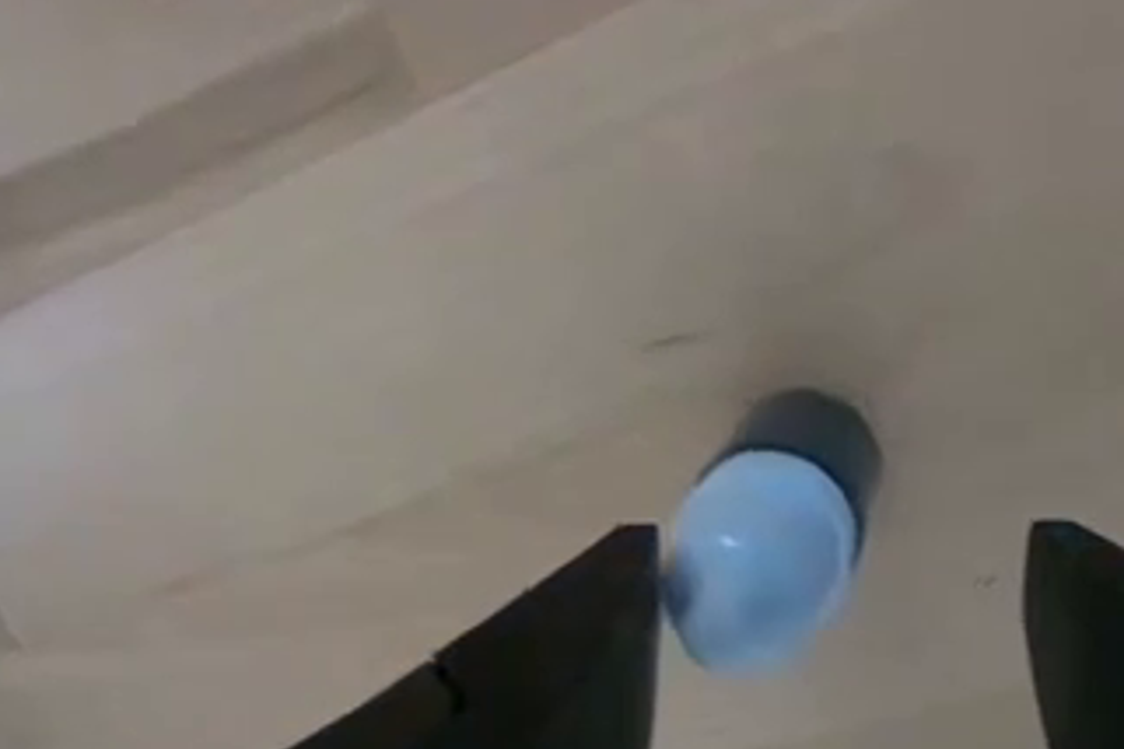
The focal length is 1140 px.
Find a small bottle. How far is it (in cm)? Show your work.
Location: (772, 523)
Opposite edges: (679, 508), (859, 553)
Size in the image = √((859 − 679)² + (553 − 508)²) = 186 px
True size ≈ 2.0 cm
Distance from the camera = focal length × true size / size in the image = 1140 × 2.0 / 186 = 12.3 cm
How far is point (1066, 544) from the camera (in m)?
0.098
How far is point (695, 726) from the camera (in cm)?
15.5
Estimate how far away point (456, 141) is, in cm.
14.2
